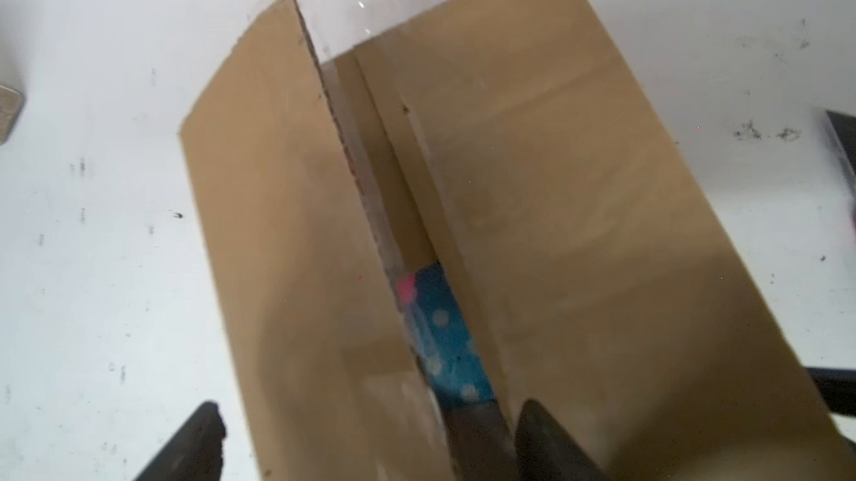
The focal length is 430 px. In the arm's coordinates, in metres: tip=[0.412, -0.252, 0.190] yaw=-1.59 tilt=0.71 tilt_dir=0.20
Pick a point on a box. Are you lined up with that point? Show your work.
Box: at (520, 172)
Spot straight below the gripper: (413, 332)
Offset right in the picture ≈ 0.040 m
Offset up in the picture ≈ 0.055 m
Picture right, in the arm's axes = (cos(yaw), sin(yaw)) = (cos(-1.59), sin(-1.59)) = (-0.019, -1.000)
Picture up, in the arm's axes = (-sin(yaw), cos(yaw)) = (1.000, -0.019)
Move = offset right × picture right + offset up × picture up = 0.040 × (-0.019, -1.000) + 0.055 × (1.000, -0.019) = (0.054, -0.041) m
New position = tip + move = (0.412, -0.252) + (0.054, -0.041) = (0.466, -0.293) m
Length of the move = √(0.054² + (-0.041)²) = 0.068 m
Lined up (within 0.02 m)? 0.068 ≥ 0.02, so no
